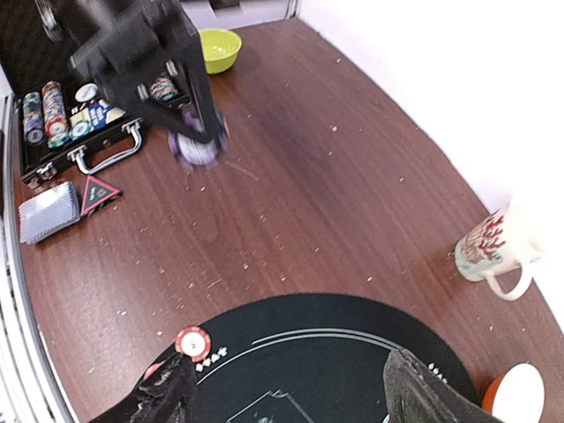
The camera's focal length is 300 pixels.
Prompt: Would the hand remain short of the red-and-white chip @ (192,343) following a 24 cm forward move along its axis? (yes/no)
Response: no

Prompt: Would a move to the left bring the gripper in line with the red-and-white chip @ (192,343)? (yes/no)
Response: yes

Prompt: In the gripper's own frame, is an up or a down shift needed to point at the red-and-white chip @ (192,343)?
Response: down

